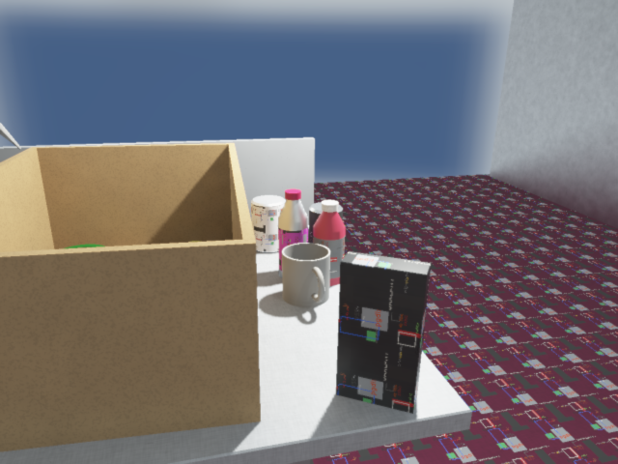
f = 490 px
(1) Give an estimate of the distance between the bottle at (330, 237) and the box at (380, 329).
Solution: Around 0.327 metres.
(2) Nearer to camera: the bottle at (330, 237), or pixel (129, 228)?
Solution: The bottle at (330, 237).
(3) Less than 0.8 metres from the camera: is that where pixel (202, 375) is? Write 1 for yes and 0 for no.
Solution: 1
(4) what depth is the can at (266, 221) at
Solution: Around 1.011 metres.
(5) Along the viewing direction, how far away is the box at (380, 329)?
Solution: Around 0.555 metres.
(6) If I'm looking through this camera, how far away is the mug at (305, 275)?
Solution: Around 0.798 metres.
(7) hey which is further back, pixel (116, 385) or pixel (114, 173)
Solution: Pixel (114, 173).
